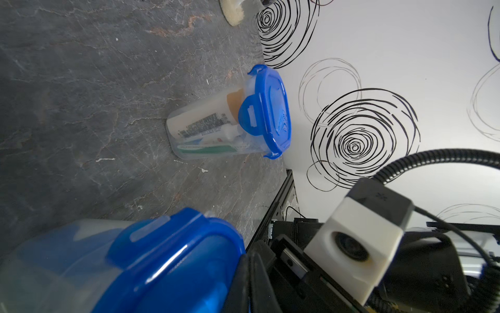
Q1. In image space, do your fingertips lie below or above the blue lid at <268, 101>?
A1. below

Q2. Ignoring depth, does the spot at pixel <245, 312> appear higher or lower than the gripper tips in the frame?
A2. lower

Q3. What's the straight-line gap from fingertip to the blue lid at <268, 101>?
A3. 0.121 m

